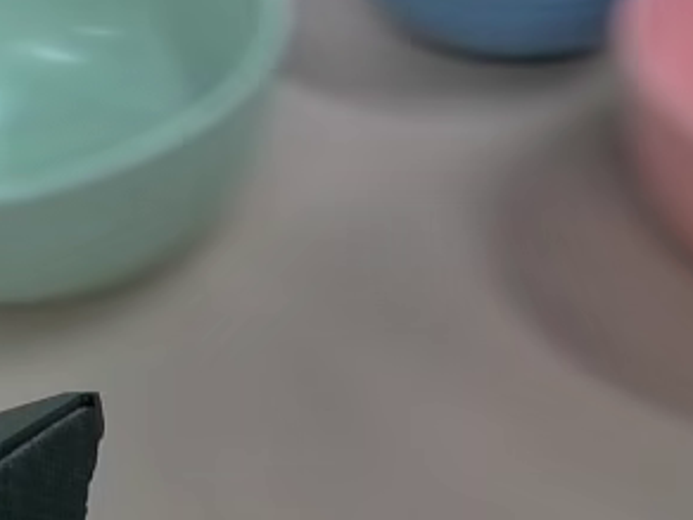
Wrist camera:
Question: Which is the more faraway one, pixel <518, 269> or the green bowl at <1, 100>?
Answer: The green bowl at <1, 100>

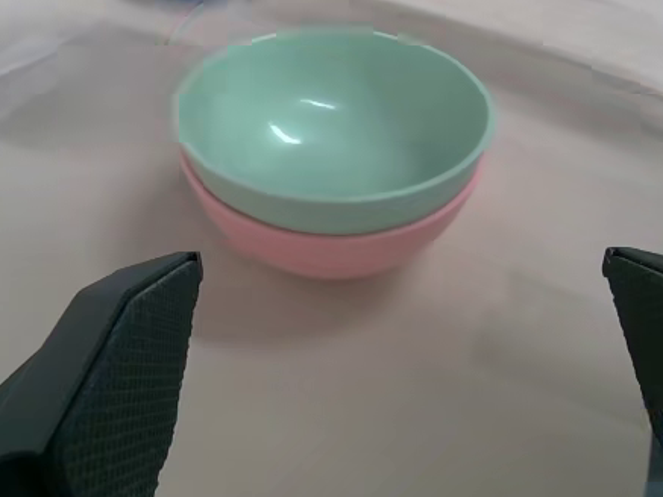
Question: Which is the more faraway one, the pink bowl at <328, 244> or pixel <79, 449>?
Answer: The pink bowl at <328, 244>

